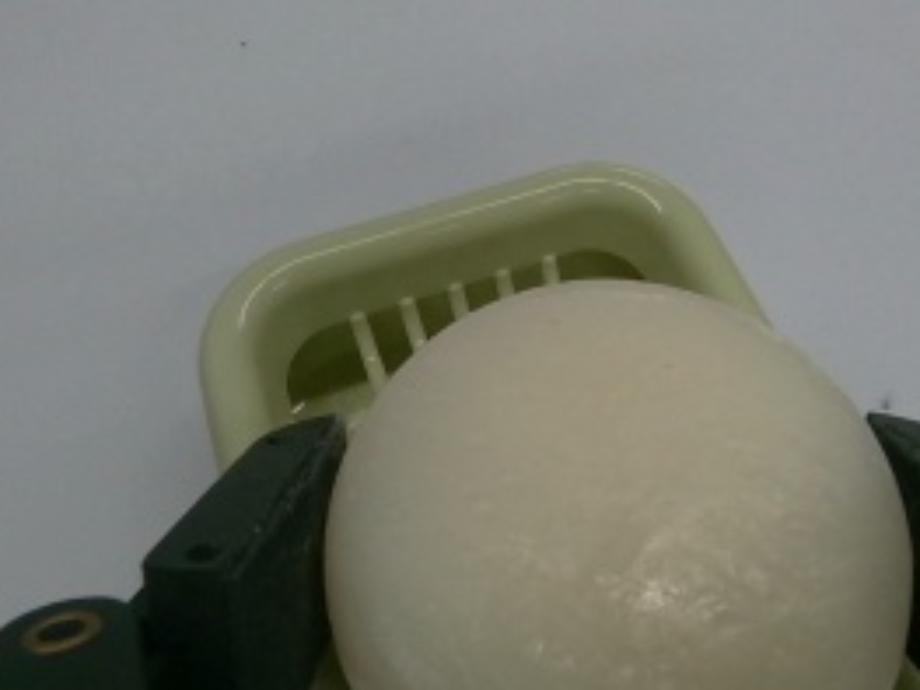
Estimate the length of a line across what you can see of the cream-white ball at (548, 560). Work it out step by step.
True span ≈ 6.1 cm
Edges: (327, 560), (907, 560)
Span in pixels = 907 − 327 = 580 px
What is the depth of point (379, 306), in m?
0.129
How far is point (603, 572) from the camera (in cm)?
7.0
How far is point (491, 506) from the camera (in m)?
0.074
